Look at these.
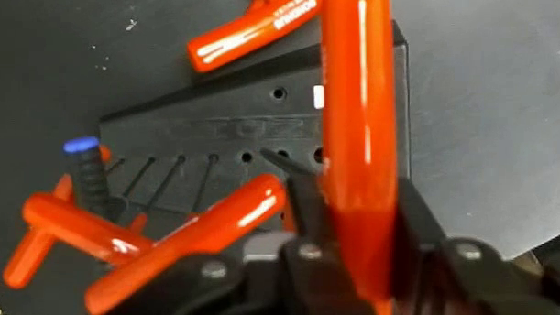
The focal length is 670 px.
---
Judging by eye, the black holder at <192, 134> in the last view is 0.42 metres from the camera.
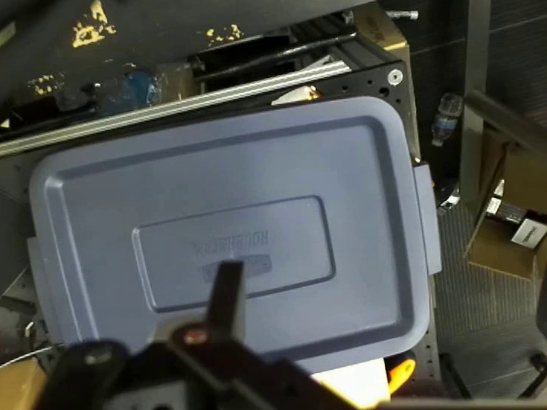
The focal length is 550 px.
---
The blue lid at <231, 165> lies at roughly 0.52 metres from the camera.
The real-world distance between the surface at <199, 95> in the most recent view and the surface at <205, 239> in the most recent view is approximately 0.15 metres.
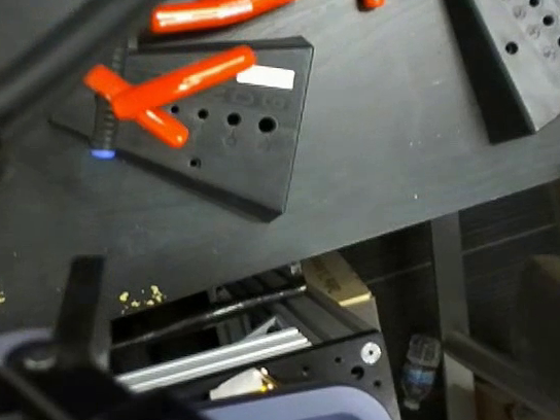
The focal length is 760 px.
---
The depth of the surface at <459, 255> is 1.41 metres.
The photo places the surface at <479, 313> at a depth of 1.53 metres.
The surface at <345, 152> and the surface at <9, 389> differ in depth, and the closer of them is the surface at <9, 389>.
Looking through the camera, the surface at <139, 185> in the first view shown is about 0.43 metres away.
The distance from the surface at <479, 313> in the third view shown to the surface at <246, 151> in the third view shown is 1.05 metres.
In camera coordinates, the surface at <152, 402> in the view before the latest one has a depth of 0.11 metres.
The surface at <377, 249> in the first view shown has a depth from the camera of 0.15 metres.
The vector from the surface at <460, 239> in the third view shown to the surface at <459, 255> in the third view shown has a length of 0.12 metres.
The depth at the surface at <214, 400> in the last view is 0.52 metres.
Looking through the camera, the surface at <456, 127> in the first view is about 0.45 metres away.
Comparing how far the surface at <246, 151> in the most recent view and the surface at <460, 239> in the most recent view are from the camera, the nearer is the surface at <246, 151> in the most recent view.
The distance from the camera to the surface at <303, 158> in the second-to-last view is 0.51 metres.
